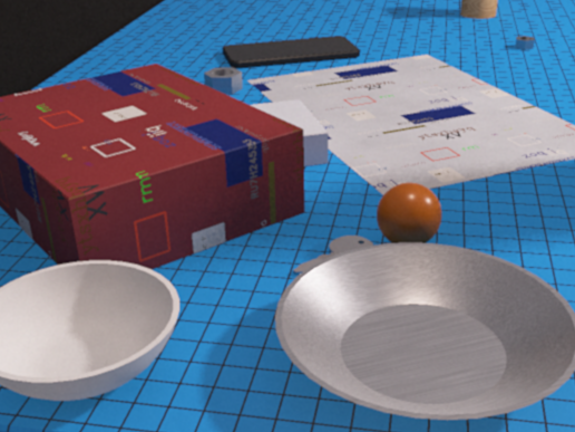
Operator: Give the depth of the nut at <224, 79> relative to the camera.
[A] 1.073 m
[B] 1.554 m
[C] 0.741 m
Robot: C
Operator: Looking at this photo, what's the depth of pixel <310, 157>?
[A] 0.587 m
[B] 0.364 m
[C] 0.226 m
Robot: A
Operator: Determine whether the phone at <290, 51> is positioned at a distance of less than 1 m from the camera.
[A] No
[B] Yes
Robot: B
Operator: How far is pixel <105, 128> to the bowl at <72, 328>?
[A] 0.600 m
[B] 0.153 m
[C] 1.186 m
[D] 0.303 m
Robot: B
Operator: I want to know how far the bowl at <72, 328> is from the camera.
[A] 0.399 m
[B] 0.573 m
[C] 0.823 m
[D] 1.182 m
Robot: A
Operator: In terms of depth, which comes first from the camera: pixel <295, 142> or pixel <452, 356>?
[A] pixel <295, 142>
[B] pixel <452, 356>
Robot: B
